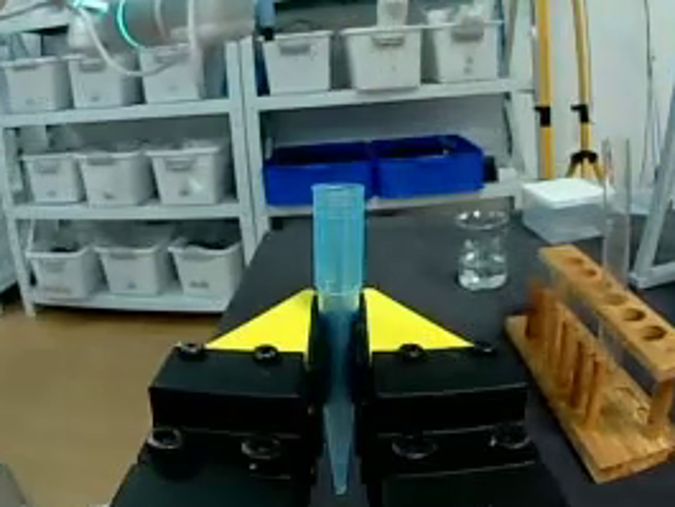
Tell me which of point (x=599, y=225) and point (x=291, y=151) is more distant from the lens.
point (x=291, y=151)
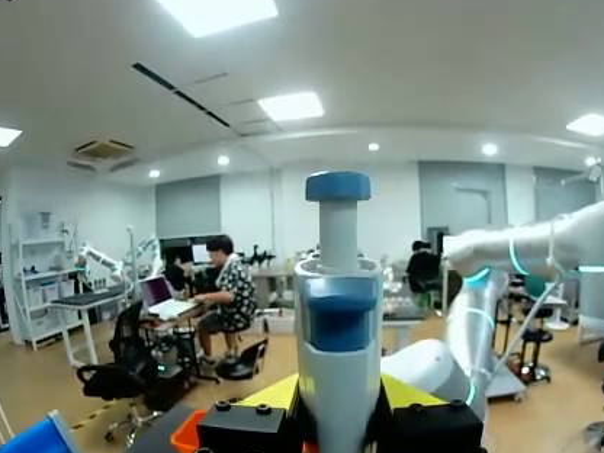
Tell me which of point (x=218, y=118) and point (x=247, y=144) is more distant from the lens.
point (x=247, y=144)
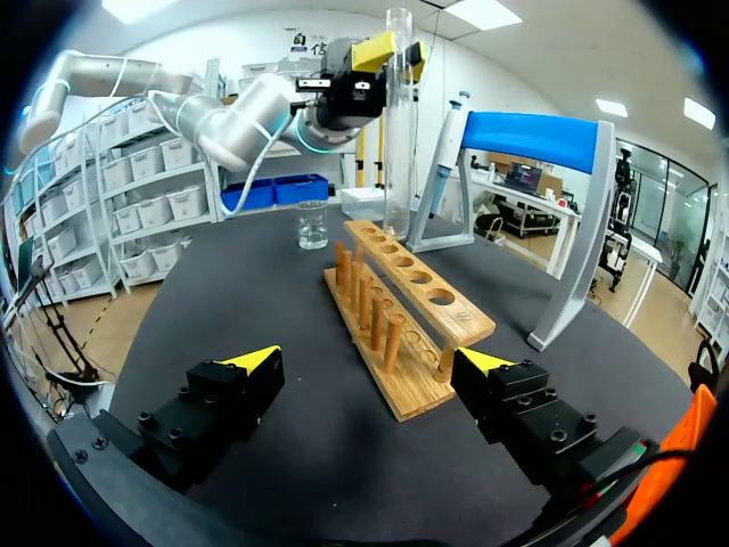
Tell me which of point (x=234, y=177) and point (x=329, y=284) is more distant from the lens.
point (x=234, y=177)
